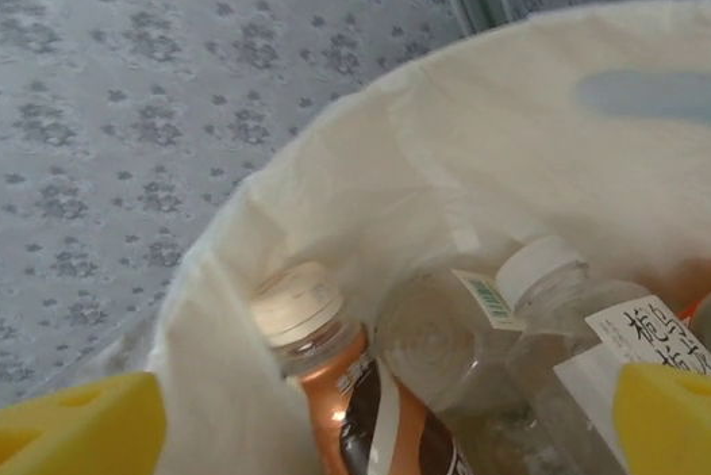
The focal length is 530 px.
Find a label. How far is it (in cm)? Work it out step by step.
Pixel: (481, 286)
Opposite edges: (470, 273), (514, 331)
Size in pixels = sqrt((514 - 470)^2 + (331 - 273)^2) = 73 px
Physical size: about 3.5 cm
Distance = focal length * physical size / size in pixels = 530 * 3.5 / 73 = 25.4 cm
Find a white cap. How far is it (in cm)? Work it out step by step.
Pixel: (298, 299)
Opposite edges: (259, 325), (332, 281)
Size in pixels = sqrt((332 - 259)^2 + (325 - 281)^2) = 85 px
Physical size: about 3.1 cm
Distance = focal length * physical size / size in pixels = 530 * 3.1 / 85 = 19.3 cm
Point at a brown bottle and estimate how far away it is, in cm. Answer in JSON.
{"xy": [395, 463], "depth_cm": 18.8}
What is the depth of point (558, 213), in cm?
24.3
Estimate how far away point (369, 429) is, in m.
0.19
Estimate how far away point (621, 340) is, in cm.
20.1
